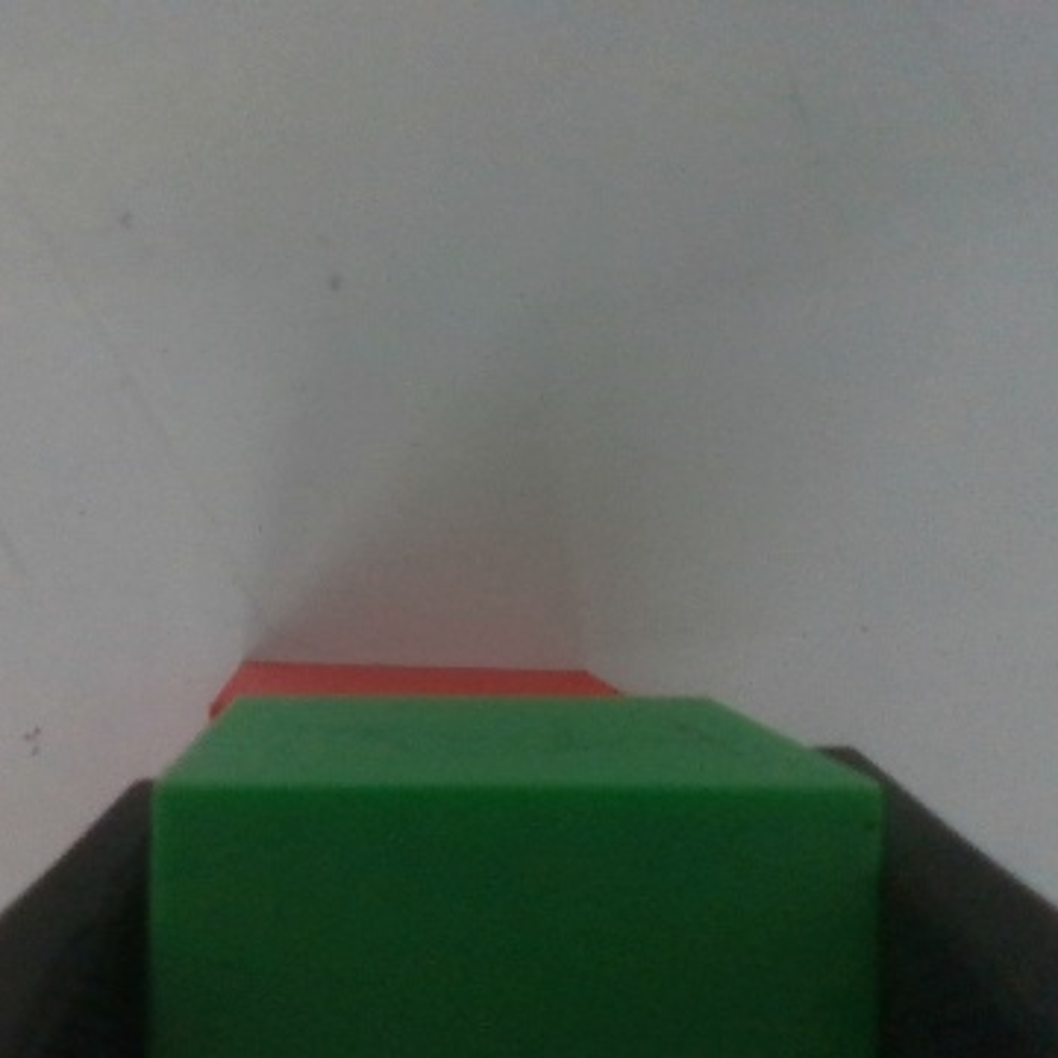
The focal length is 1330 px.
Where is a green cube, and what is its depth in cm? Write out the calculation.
Location: (498, 877)
Edges: (154, 878), (877, 878)
Size in pixels = 877 − 154 = 723 px
Real size ≈ 5.2 cm
Distance = focal length × real size / size in pixels = 1330 × 5.2 / 723 = 9.6 cm
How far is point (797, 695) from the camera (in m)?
0.196
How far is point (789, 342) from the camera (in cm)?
19.7
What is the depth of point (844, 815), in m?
0.103
